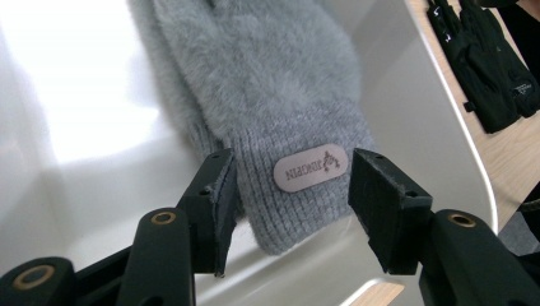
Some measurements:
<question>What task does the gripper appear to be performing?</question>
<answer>Picking up or placing a knitted item</answer>
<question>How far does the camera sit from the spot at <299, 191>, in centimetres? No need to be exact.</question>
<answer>14</answer>
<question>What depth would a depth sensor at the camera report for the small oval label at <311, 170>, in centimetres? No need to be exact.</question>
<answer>14</answer>
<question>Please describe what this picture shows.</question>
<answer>A black two-jawed gripper is positioned around the ribbed end of a fuzzy grey knitted item with a pale label, inside a white container, with black gloves lying on a wooden surface nearby.</answer>
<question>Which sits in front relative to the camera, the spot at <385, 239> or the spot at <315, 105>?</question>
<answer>spot at <385, 239></answer>
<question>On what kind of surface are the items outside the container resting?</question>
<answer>A light wood-coloured tabletop</answer>
